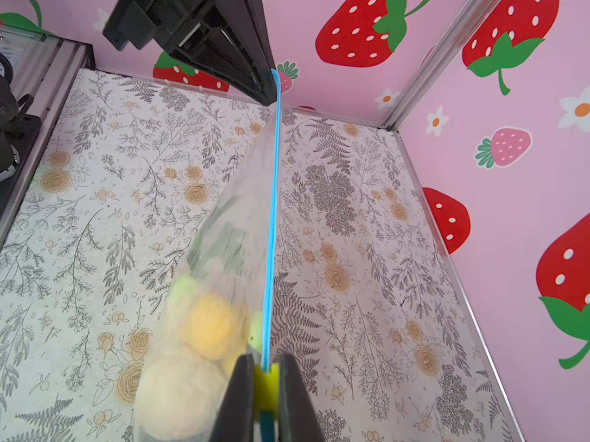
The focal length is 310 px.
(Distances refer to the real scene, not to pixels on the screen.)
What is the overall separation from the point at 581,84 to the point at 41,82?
0.87 meters

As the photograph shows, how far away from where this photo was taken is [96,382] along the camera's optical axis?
0.34 meters

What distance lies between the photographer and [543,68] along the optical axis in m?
0.53

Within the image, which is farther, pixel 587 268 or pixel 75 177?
pixel 587 268

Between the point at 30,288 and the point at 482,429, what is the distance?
0.63 metres

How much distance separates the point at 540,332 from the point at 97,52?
36.14 inches

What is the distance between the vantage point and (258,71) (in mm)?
201

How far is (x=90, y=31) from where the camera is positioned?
1.827ft

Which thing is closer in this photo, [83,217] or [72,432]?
[72,432]

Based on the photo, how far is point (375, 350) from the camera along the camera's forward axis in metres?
0.49

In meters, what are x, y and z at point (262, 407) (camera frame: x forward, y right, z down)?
(0.090, -0.010, 0.048)

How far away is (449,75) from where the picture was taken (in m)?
0.70

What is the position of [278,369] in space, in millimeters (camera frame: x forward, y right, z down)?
(92, -5, 39)

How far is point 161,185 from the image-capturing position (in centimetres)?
48.7

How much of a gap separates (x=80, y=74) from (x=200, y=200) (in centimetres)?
33.8

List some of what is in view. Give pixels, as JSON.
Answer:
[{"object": "small yellow slider", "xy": [266, 391]}]

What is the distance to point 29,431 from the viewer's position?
0.30 meters

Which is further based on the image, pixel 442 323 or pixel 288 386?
pixel 442 323
